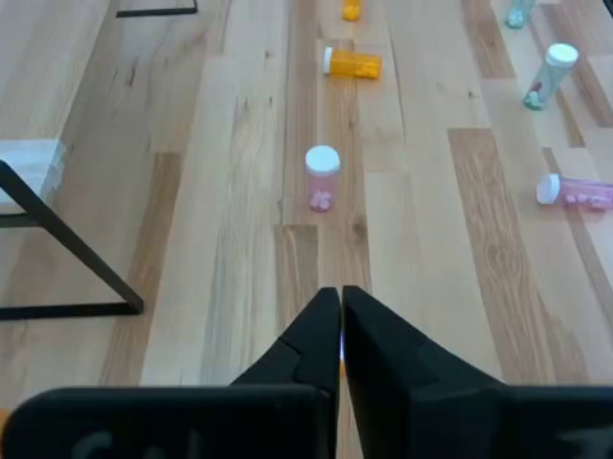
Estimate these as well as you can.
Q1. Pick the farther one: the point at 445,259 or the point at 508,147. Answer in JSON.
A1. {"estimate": "point at 508,147"}

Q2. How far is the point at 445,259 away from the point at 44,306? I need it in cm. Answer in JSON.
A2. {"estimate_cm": 32.5}

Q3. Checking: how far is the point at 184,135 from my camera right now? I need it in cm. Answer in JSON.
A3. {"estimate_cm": 41.1}

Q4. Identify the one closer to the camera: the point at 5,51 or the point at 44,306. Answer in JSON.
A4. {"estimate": "point at 5,51"}

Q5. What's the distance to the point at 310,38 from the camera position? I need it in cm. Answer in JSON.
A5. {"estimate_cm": 48.9}

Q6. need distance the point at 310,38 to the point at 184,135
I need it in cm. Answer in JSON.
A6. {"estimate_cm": 19.9}

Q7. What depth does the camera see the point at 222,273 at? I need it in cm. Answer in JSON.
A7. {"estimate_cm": 33.6}

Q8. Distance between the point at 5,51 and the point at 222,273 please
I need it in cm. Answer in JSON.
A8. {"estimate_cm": 20.6}

